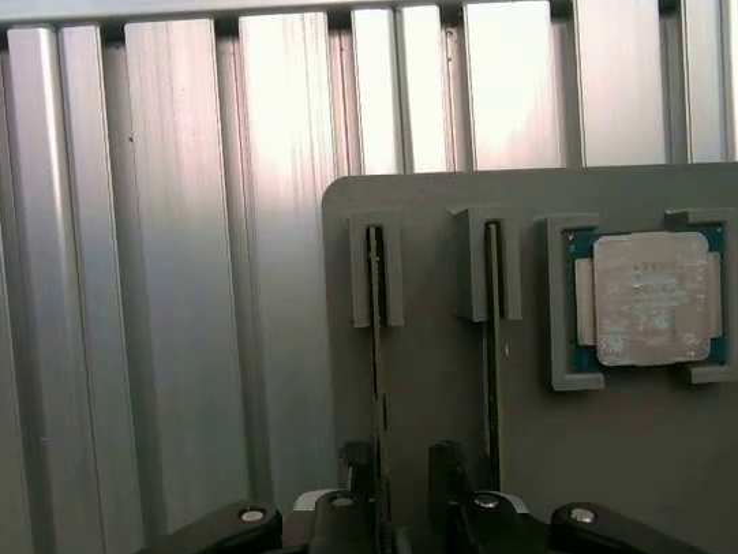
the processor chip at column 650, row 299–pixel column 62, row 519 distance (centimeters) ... 21.9
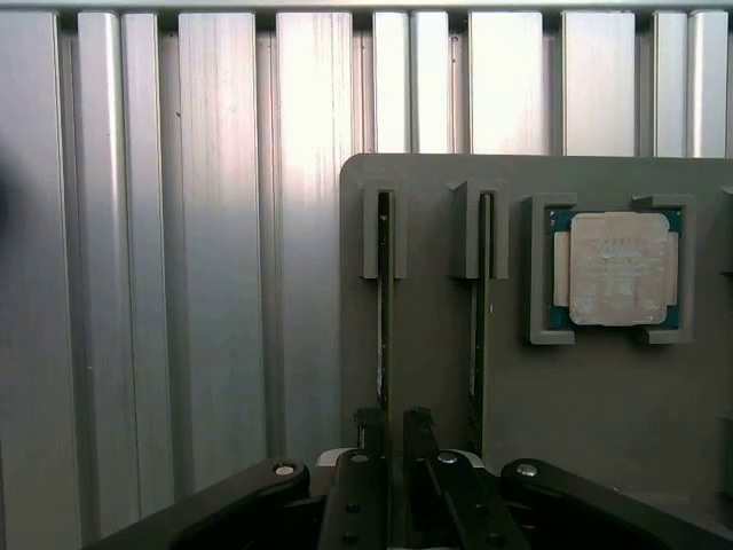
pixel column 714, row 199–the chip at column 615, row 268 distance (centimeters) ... 6.0
